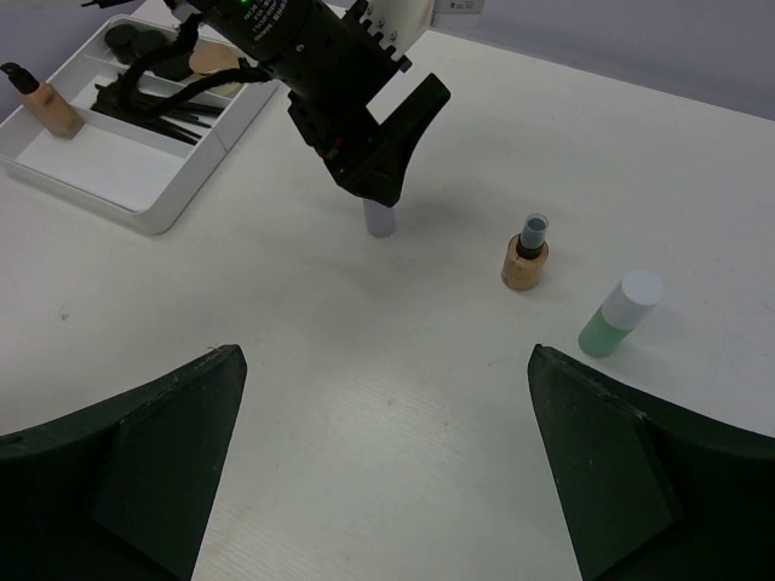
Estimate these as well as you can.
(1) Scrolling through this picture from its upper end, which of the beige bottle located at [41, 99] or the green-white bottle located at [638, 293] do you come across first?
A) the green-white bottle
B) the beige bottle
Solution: B
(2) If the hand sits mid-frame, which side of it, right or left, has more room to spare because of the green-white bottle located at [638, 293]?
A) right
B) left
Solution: B
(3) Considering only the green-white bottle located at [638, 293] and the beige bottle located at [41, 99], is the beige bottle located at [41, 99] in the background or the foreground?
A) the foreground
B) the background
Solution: B
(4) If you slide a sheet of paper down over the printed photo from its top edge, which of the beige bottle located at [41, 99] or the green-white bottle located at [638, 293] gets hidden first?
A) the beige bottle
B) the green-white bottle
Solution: A
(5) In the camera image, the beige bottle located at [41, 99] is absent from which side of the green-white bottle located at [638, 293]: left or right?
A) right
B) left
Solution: A
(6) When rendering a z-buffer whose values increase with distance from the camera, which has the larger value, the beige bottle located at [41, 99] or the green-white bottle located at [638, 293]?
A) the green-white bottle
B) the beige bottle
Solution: B
